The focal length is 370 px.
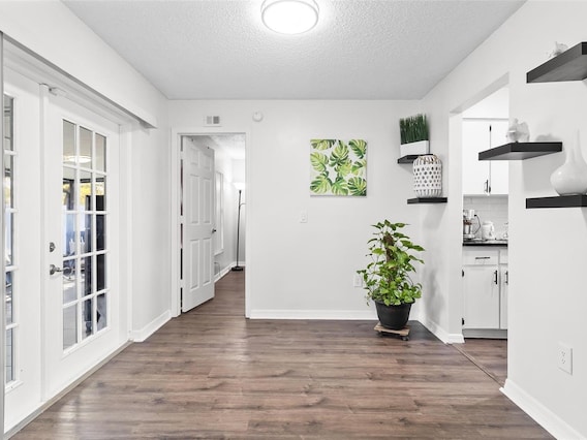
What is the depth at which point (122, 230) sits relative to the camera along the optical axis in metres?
3.16

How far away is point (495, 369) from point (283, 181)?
251 centimetres

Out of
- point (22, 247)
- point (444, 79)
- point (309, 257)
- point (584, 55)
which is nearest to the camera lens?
point (584, 55)

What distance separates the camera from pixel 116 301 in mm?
3117

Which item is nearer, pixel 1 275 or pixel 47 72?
pixel 1 275

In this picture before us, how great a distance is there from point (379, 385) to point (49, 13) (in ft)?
9.56

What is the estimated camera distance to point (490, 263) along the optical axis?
10.7 feet

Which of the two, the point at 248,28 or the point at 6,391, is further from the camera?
the point at 248,28

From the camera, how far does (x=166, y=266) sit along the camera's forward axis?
387 centimetres

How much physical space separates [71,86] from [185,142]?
5.70 feet

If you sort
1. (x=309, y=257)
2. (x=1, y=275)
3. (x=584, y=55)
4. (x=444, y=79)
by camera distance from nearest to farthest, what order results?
(x=584, y=55) < (x=1, y=275) < (x=444, y=79) < (x=309, y=257)

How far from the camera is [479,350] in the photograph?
9.86 feet

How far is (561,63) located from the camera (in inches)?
59.1

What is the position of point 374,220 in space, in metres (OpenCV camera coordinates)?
(0.86, 0.01, 3.88)

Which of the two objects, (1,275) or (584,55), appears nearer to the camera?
(584,55)

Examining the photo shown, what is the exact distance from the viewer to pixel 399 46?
2.63 meters

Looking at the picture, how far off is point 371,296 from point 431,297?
1.99 ft

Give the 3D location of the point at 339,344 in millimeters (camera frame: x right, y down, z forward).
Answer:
(397, 1069, 3139)

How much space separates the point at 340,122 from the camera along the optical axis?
3873mm

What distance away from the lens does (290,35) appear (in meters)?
2.49

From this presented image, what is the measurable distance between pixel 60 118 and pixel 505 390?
328 centimetres

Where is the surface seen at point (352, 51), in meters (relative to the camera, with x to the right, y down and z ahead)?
(0.44, -1.25, 2.71)

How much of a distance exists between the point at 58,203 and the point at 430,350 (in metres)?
2.94
